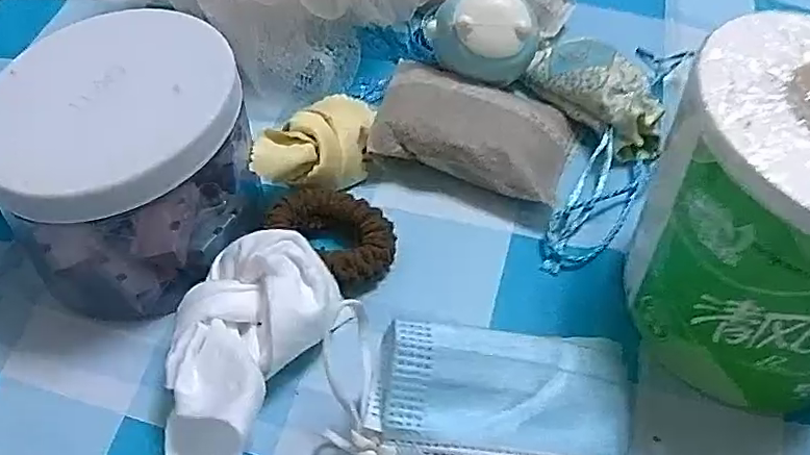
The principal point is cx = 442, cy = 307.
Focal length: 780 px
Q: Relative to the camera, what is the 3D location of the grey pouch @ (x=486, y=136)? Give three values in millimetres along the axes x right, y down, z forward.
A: 34, -65, 300
